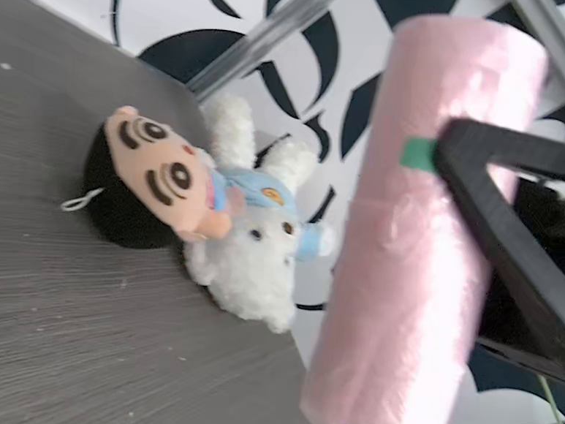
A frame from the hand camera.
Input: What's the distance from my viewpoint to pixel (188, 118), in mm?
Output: around 764 mm
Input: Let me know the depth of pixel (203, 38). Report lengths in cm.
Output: around 79.3 cm
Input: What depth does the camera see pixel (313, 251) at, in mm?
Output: around 649 mm
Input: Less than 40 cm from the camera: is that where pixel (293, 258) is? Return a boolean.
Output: false
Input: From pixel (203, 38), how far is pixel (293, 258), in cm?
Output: around 38.6 cm
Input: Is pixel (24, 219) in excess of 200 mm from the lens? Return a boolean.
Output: true
